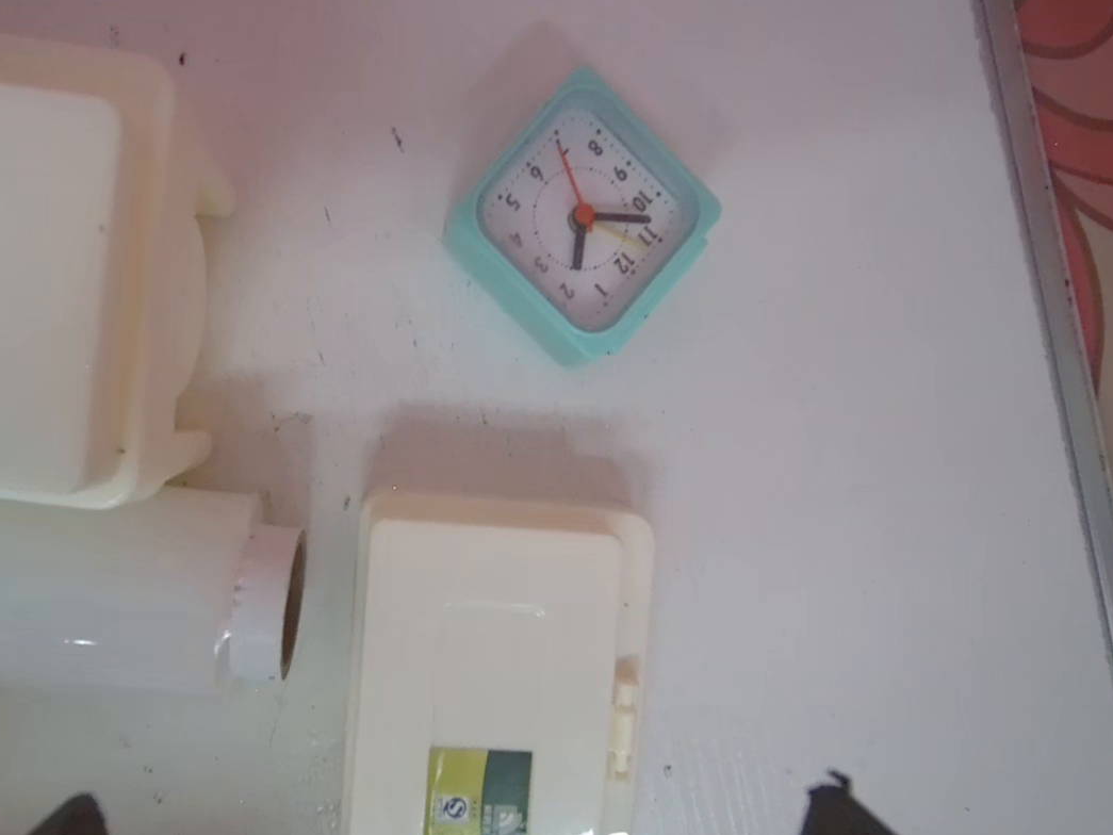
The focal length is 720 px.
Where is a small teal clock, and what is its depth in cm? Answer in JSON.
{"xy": [583, 222], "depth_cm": 20.6}
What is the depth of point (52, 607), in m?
0.181
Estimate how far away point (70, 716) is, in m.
0.226
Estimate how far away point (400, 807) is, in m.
0.200
